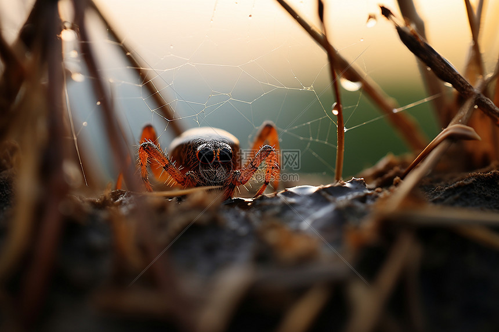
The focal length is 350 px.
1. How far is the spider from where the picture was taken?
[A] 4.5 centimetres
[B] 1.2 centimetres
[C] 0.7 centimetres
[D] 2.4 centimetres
[A] 4.5 centimetres
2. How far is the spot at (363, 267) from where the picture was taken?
2.0 centimetres
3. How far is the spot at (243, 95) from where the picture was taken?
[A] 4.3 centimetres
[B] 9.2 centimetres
[A] 4.3 centimetres
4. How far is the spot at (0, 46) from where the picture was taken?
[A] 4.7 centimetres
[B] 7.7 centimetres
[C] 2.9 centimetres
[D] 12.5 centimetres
[C] 2.9 centimetres
